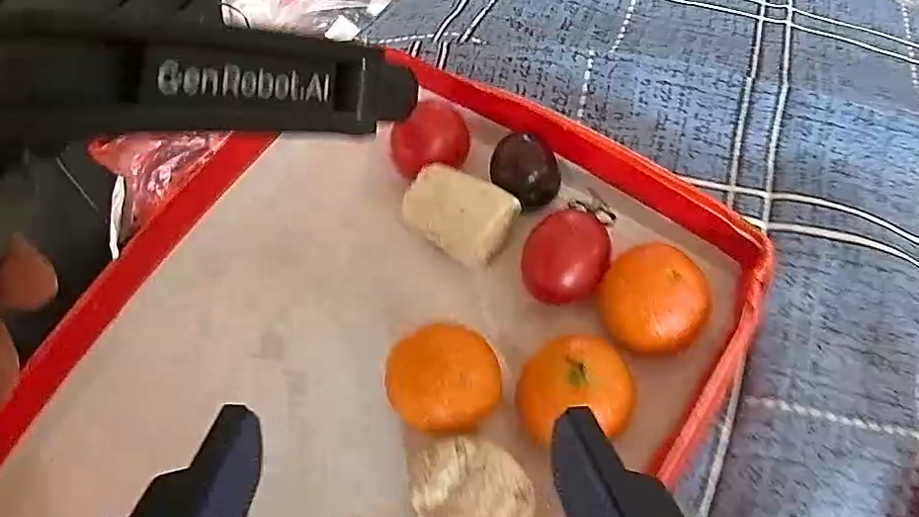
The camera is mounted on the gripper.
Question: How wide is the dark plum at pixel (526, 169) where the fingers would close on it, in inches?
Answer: 1.1

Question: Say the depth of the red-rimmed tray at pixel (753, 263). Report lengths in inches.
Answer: 6.9

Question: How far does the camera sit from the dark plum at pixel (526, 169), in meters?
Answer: 0.210

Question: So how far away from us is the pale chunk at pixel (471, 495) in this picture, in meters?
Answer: 0.156

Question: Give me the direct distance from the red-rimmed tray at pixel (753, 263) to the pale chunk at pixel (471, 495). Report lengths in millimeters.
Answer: 116

